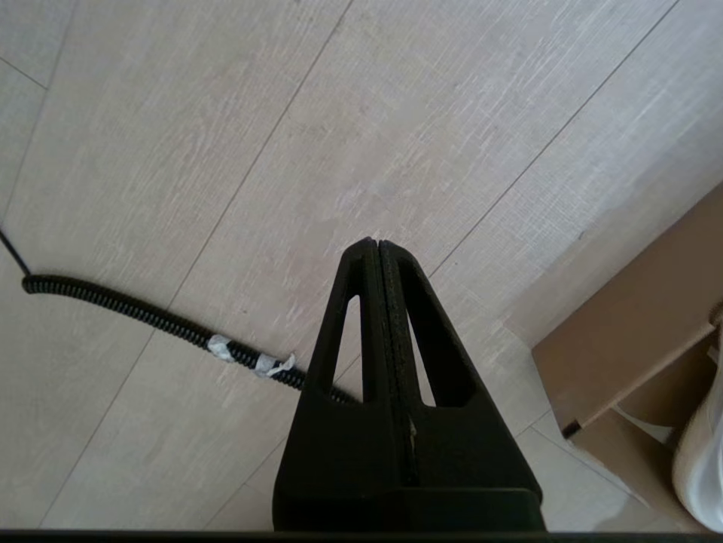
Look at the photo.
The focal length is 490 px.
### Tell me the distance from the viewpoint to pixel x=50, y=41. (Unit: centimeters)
43.4 centimeters

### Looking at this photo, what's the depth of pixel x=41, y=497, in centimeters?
70.0 centimeters

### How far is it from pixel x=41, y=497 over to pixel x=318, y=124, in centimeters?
69.9 centimeters

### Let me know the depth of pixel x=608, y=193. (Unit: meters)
0.442 meters

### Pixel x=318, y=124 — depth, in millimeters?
442 millimeters

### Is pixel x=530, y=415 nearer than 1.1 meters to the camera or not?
Yes

